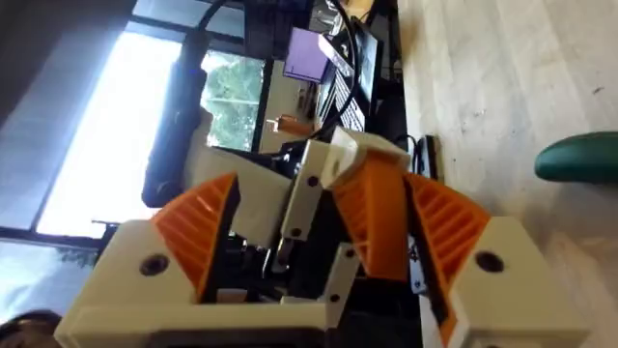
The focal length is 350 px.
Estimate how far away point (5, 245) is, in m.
1.787
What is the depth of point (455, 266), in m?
0.112
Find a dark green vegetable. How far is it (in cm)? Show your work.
Location: (579, 159)
Edge pixels: (575, 135), (575, 182)
Span in the image = 182 − 135 = 47 px
Real span ≈ 2.9 cm
Distance from the camera = focal length × real span ÷ span in the image = 350 × 2.9 ÷ 47 = 21.6 cm
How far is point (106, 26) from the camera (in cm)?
241.5
